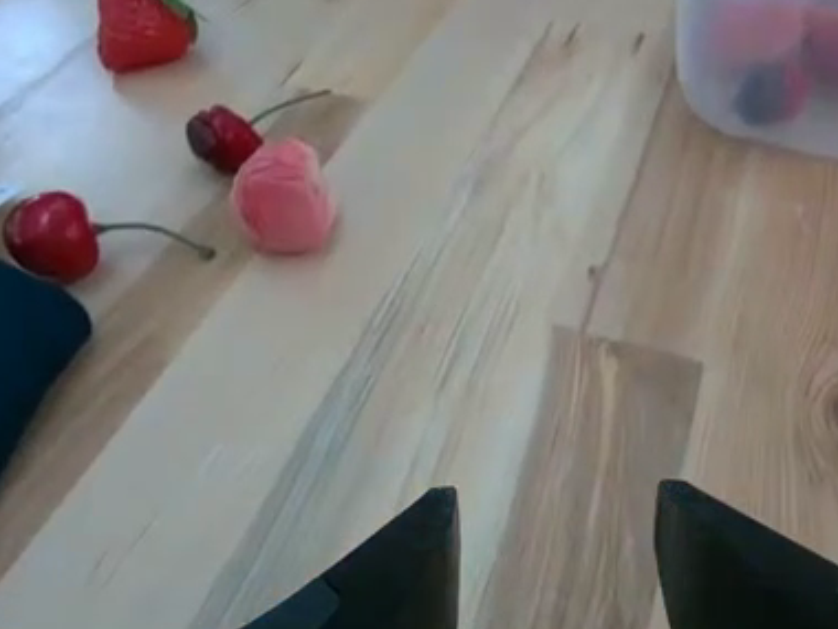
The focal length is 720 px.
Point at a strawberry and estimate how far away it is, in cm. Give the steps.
Pixel: (137, 20)
Edge pixels: (98, 29), (197, 29)
Span in the image = 197 − 98 = 99 px
True span ≈ 3.5 cm
Depth = focal length × true span / span in the image = 720 × 3.5 / 99 = 25.5 cm
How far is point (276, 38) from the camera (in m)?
0.286
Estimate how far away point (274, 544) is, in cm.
15.2
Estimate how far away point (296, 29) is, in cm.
29.1
